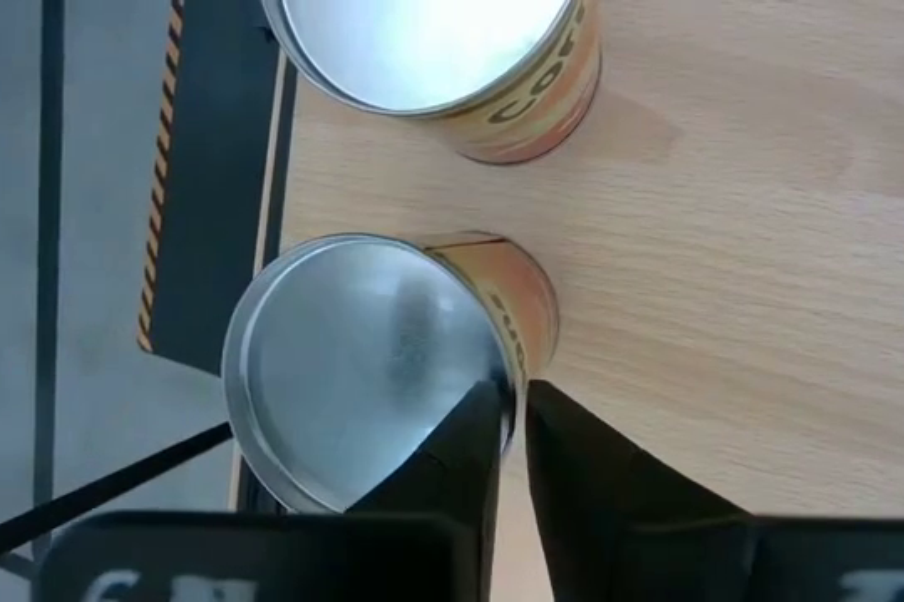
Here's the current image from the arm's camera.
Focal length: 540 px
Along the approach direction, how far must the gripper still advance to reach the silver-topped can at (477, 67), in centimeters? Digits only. 1.2
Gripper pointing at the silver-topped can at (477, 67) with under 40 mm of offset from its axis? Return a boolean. false
